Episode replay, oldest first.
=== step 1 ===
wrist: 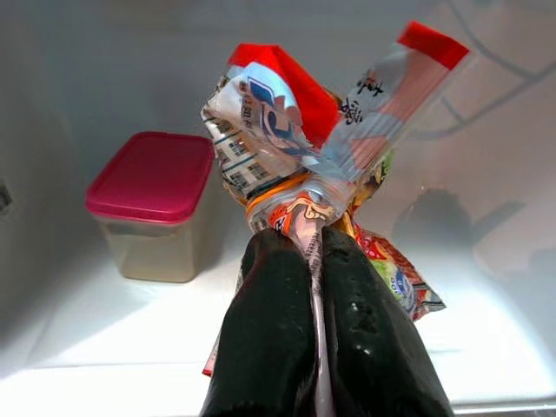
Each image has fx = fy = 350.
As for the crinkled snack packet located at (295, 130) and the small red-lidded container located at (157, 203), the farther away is the small red-lidded container.
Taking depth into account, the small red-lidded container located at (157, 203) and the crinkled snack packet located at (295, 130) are 12.6 centimetres apart.
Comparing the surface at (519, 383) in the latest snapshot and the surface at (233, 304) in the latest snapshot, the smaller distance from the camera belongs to the surface at (233, 304) in the latest snapshot.
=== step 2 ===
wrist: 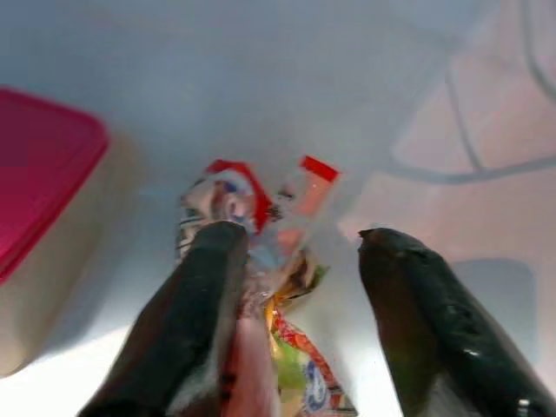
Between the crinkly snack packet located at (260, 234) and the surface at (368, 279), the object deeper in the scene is the crinkly snack packet located at (260, 234).
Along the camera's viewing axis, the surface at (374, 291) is 9.1 centimetres out.
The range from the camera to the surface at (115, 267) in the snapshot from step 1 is 22.7 centimetres.
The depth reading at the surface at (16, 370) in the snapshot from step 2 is 11.3 centimetres.
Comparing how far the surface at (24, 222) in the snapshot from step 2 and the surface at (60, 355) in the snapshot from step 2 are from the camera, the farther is the surface at (60, 355) in the snapshot from step 2.
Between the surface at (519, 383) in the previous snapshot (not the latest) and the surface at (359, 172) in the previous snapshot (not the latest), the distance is 18.8 centimetres.
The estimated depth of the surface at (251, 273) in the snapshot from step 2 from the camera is 10.6 centimetres.
